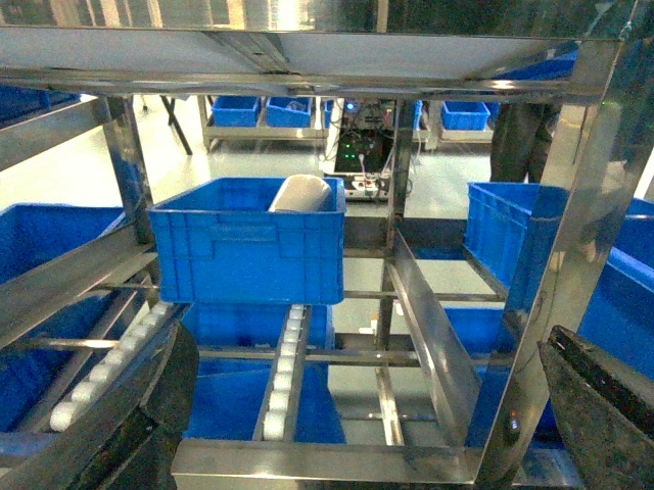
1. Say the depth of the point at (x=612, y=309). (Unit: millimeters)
439 mm
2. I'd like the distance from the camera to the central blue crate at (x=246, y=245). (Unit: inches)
25.7 in
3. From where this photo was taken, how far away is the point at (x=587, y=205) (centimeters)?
24.1 cm
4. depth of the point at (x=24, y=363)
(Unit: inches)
29.8 in
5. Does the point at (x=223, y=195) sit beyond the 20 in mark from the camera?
yes
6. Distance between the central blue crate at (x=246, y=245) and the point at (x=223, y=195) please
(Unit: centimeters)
41.3 cm
